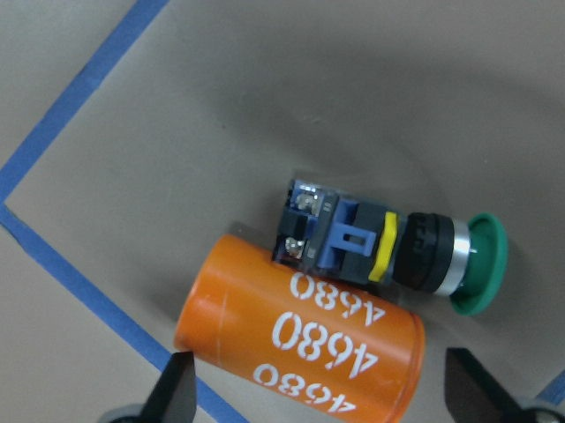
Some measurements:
Operator: Is the point at (322, 178) at a shallower depth than the point at (221, 348)?
(A) No
(B) Yes
Robot: A
Operator: Looking at this photo, what's the depth of the point at (548, 332)?
(A) 33.3 centimetres
(B) 17.5 centimetres
(C) 9.2 centimetres
(D) 4.8 centimetres
Robot: B
Operator: From where the camera sits, does the point at (329, 369) lie nearer than the point at (447, 342)?
(A) Yes
(B) No
Robot: A
Operator: Depth reading at the point at (438, 174)?
(A) 34.1 centimetres
(B) 17.1 centimetres
Robot: B
Operator: How far back from the lens is the point at (539, 181)?
(A) 16.9 centimetres
(B) 26.2 centimetres
Robot: A
Operator: How long would a straight line from the point at (447, 342) to the point at (539, 181) be?
(A) 12.1 centimetres
(B) 7.8 centimetres
(C) 5.1 centimetres
Robot: B
Operator: Quick check: how far is the point at (329, 369) from the point at (548, 332)?
(A) 44.7 centimetres
(B) 10.6 centimetres
(C) 21.8 centimetres
Robot: B
